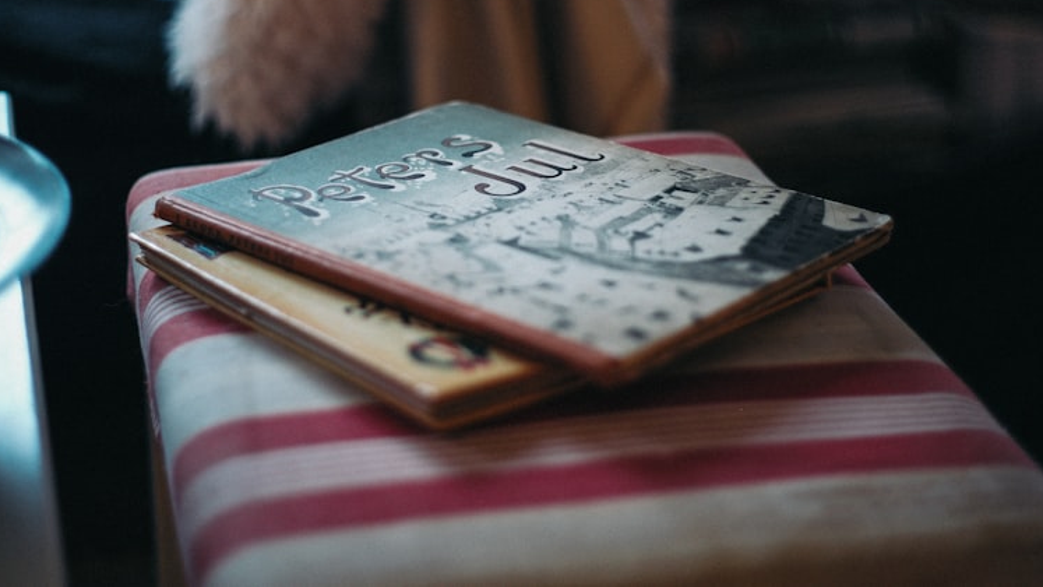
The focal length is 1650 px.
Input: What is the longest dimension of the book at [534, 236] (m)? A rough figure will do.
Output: 0.31
